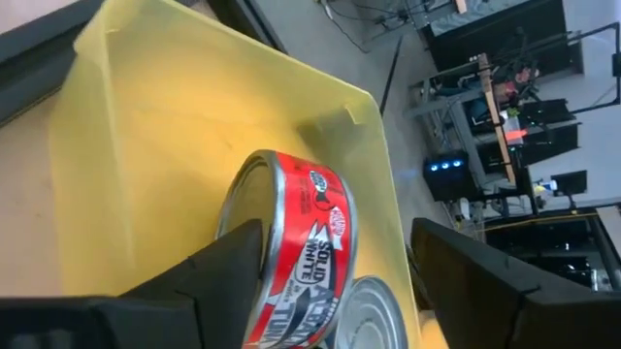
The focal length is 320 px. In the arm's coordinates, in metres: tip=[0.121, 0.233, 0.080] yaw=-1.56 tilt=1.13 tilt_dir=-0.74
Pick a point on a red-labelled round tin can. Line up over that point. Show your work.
Red-labelled round tin can: pixel (296, 257)
Going straight down, the gripper lands at: (323, 234)
Gap right in the picture ≈ -0.008 m
Gap up in the picture ≈ -0.008 m
Picture right, in the arm's axes = (cos(yaw), sin(yaw)) = (cos(-1.56), sin(-1.56)) = (0.011, -1.000)
Picture up, in the arm's axes = (-sin(yaw), cos(yaw)) = (1.000, 0.011)
Move = gap right · picture right + gap up · picture up = -0.008 · (0.011, -1.000) + (-0.008) · (1.000, 0.011) = (-0.008, 0.008) m
New position = tip + move = (0.121, 0.233) + (-0.008, 0.008) = (0.113, 0.241) m
Distance to move = √((-0.008)² + 0.008²) = 0.011 m
Already lined up (within 0.02 m)? 0.011 < 0.02, so yes
